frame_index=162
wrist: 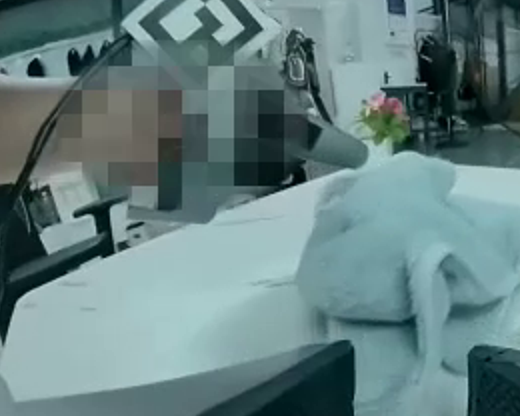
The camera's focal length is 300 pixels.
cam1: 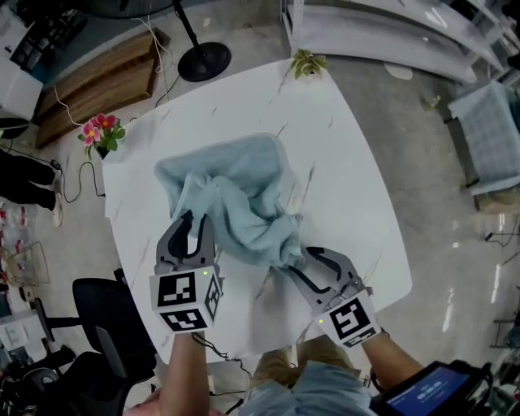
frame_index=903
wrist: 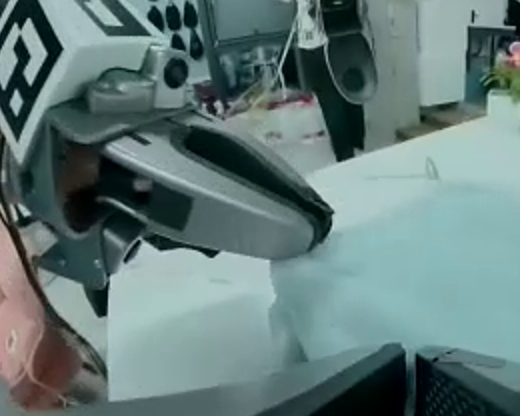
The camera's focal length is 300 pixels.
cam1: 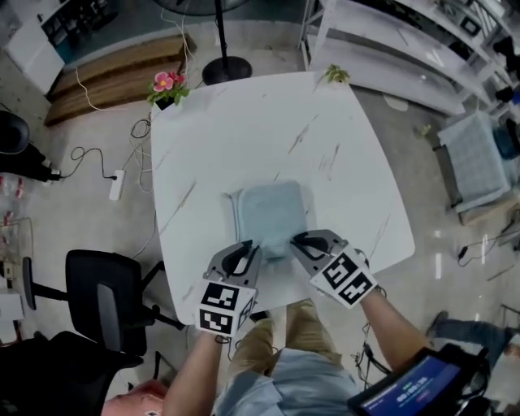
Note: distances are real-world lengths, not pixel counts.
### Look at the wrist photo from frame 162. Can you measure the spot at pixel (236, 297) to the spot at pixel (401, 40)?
157 inches

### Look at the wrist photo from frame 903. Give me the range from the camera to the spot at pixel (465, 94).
96 inches

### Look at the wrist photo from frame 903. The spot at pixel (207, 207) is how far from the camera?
6 inches

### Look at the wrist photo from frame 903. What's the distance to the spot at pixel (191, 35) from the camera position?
116 inches

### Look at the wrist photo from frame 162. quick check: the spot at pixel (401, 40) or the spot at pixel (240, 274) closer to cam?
the spot at pixel (240, 274)

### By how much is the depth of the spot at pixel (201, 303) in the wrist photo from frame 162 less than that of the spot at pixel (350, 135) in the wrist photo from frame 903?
66 inches

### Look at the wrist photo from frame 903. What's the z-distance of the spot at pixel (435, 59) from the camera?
91 inches

